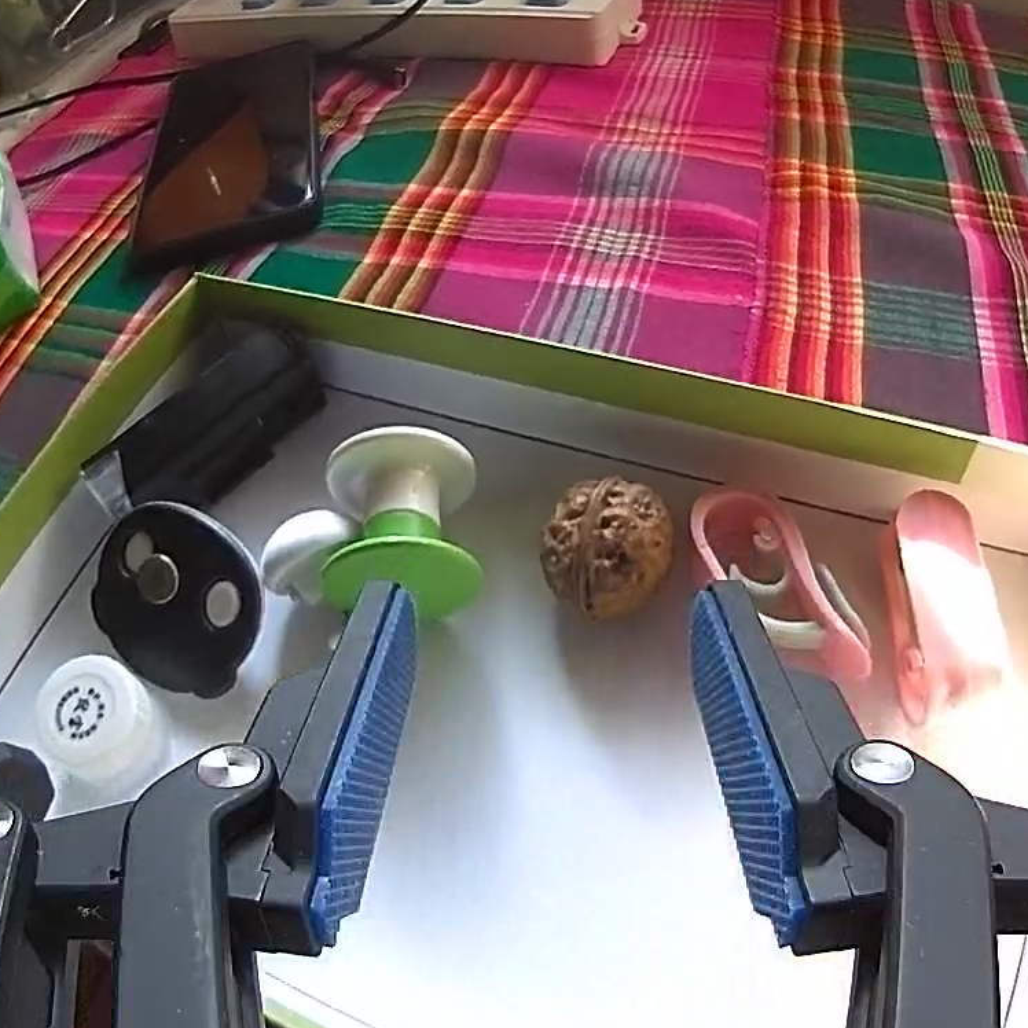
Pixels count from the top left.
the walnut located at (x=608, y=539) width, estimated:
2.7 cm
